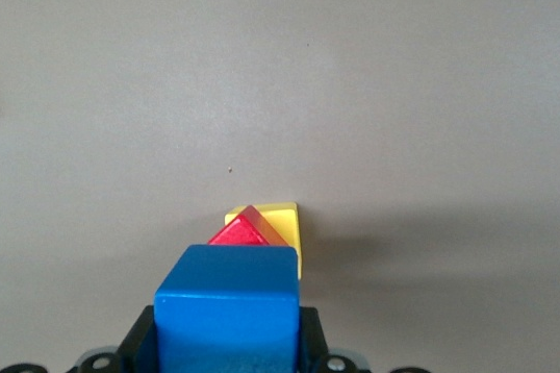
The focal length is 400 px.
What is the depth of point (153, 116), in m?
0.326
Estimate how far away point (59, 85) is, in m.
0.332
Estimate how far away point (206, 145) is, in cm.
32.3
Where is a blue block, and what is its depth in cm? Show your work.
Position in the image: (228, 332)
Opposite edges: (157, 330), (298, 333)
Apparent span = √((298 - 157)² + (333 - 330)²) = 141 px
Actual span ≈ 4.8 cm
Depth = focal length · actual span / apparent span = 400 · 4.8 / 141 = 13.6 cm
